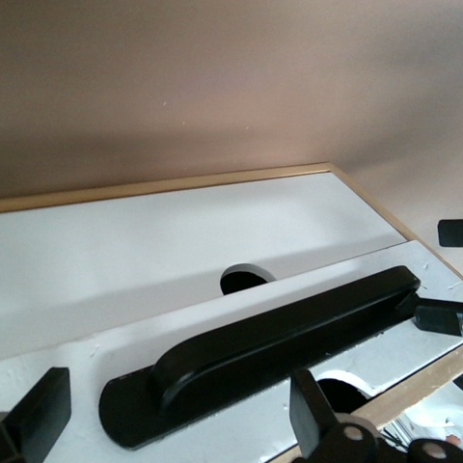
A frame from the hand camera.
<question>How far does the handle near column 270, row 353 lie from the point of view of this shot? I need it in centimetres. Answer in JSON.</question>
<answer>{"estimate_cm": 18.0}</answer>
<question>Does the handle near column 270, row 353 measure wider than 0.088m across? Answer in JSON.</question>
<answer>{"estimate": false}</answer>
